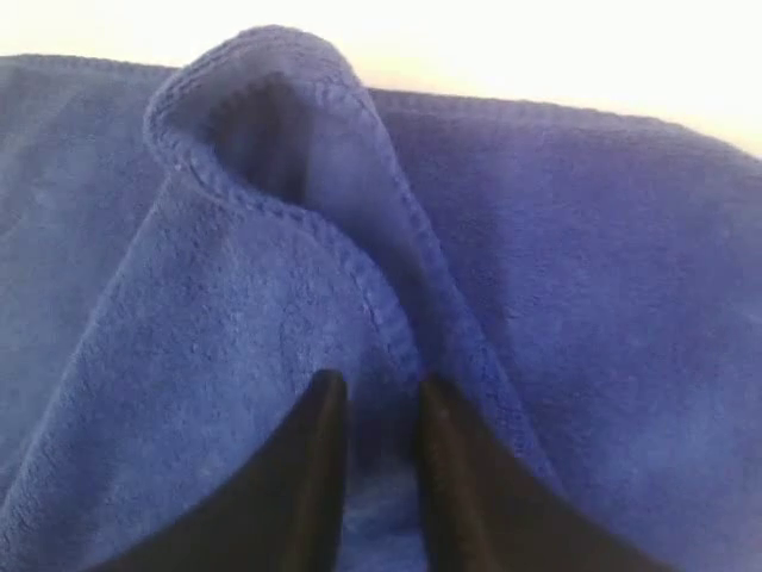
Query: Estimate the left/right move needed to align the gripper with the blue towel @ [236, 223]. Give it in inches.
Result: 1.5 left
Query: Forward gap along the gripper's pointing direction between gripper tips and the blue towel @ [236, 223] in inches?
Result: 2.0
Query: wrist view, fingers at the blue towel @ [236, 223], up or down?
Result: up
